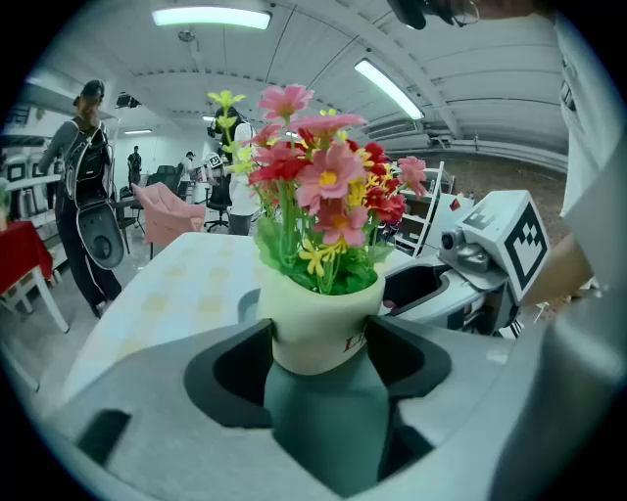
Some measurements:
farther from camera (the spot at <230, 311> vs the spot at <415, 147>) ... The spot at <415, 147>
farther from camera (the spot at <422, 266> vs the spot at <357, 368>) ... The spot at <422, 266>
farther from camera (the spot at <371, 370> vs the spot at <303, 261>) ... The spot at <371, 370>
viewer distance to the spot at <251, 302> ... 6 in
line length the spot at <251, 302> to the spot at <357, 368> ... 5 in
